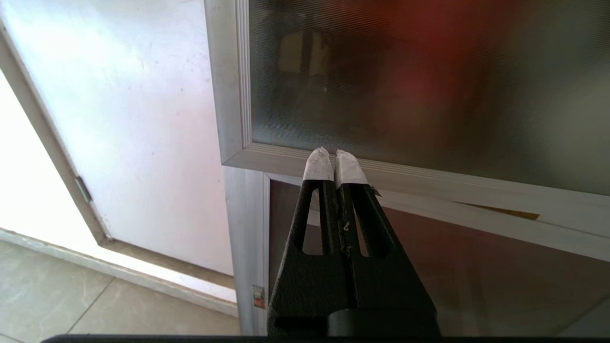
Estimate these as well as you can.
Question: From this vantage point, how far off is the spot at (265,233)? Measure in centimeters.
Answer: It's about 48.3 centimeters away.

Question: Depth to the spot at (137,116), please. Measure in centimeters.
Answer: About 71.4 centimeters.

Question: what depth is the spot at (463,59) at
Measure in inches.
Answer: The spot at (463,59) sits about 11.2 inches away.

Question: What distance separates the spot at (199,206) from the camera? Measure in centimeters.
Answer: Around 84.8 centimeters.

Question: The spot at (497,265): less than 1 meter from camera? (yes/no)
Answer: yes

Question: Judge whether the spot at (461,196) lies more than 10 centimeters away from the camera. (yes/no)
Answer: yes

